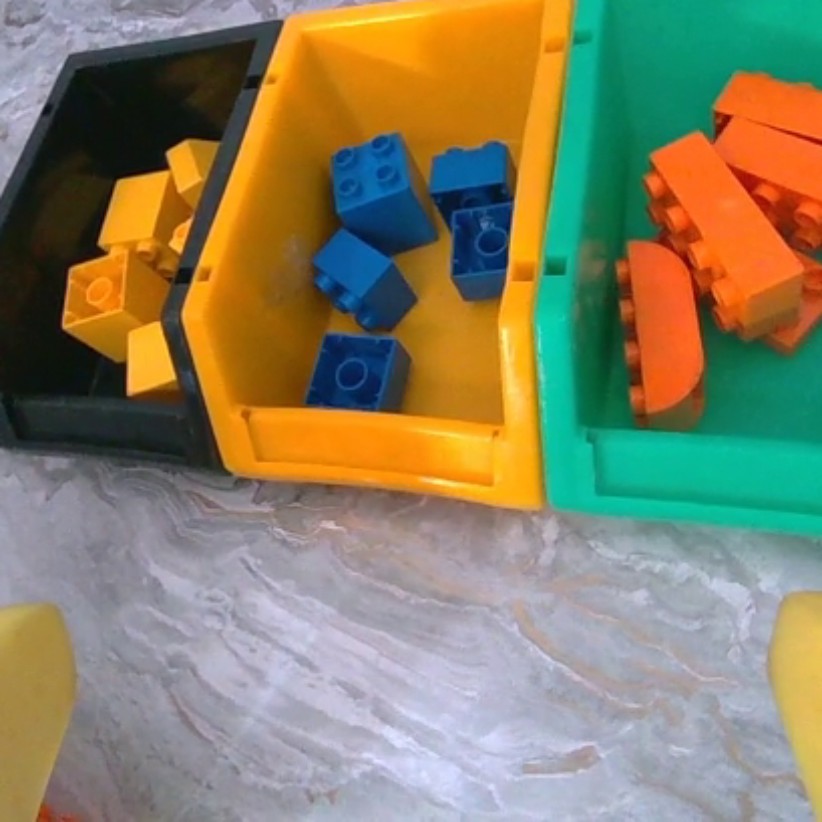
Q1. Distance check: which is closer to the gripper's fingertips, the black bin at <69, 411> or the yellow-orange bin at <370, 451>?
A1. yellow-orange bin

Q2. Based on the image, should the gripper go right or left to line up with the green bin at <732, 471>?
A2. right

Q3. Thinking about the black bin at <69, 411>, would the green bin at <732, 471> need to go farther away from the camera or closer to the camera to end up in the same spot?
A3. farther

